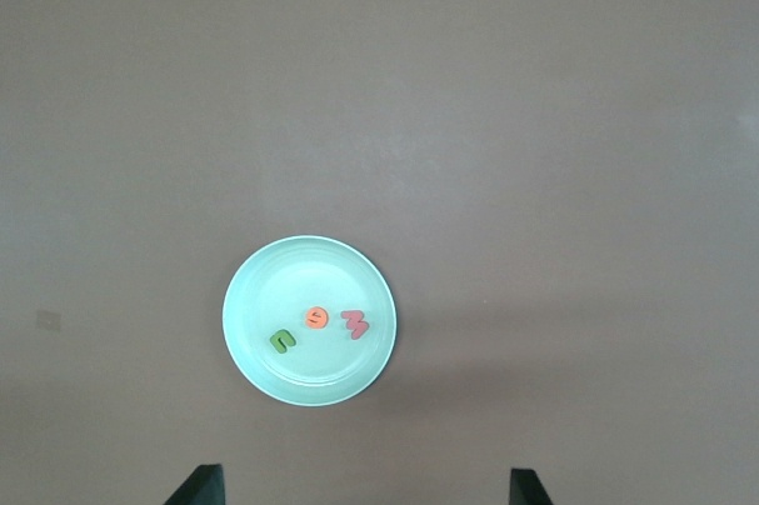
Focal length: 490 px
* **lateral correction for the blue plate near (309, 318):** Left
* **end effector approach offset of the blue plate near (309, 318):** 40.5 cm
